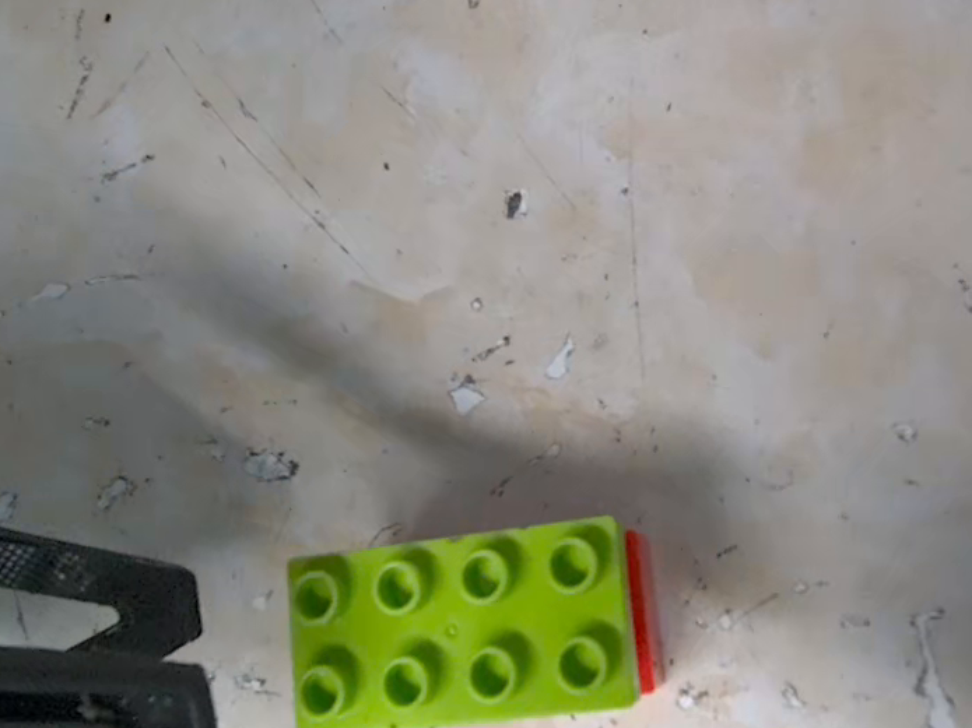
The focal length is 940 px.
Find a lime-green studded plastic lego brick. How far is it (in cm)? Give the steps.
Position in the image: (462, 630)
Edge pixels: (291, 646), (633, 610)
Size in pixels = sqrt((633 - 291)^2 + (646 - 610)^2) = 344 px
True size: about 6.2 cm
Depth = focal length * true size / size in pixels = 940 * 6.2 / 344 = 16.9 cm
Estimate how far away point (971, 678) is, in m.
0.194
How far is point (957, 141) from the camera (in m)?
0.208
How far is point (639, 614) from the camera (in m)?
0.188
